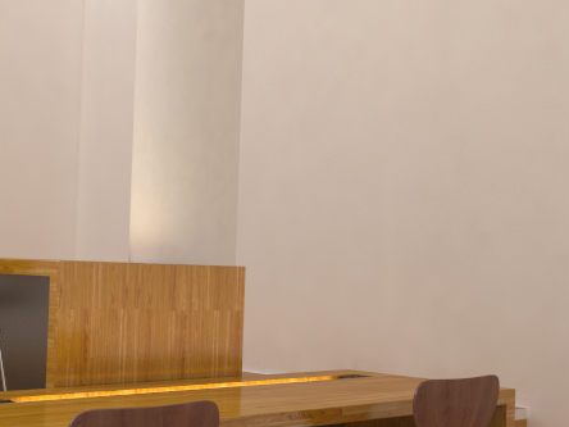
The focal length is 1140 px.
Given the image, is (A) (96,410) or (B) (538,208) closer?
(A) (96,410)

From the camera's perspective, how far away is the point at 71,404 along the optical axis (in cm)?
302

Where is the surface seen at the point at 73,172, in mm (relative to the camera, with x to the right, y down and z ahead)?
(-1434, -277, 7818)

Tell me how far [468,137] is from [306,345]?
4.94 ft

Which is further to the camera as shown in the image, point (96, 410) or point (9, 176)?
point (9, 176)

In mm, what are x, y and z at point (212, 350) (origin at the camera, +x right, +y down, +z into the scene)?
(-245, 466, 3859)

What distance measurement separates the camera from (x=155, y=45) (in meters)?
4.45

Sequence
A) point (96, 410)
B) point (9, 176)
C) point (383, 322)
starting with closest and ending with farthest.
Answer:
point (96, 410) → point (383, 322) → point (9, 176)

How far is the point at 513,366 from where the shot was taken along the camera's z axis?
5.24 meters

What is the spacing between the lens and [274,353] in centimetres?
638

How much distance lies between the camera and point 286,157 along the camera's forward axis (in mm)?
6398

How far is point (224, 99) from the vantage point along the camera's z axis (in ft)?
14.7

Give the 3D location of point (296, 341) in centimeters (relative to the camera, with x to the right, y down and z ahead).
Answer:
(7, 71, 626)

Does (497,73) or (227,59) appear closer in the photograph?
(227,59)

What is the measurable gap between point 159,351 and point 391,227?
7.71 ft

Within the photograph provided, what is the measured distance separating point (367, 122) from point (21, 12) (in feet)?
9.17

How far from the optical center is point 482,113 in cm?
545

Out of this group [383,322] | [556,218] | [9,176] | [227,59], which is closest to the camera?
[227,59]

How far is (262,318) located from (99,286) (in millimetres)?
2983

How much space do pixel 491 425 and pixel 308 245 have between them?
2589mm

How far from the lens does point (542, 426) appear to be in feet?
16.8

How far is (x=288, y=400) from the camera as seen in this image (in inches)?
128

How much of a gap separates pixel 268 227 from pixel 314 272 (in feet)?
1.47
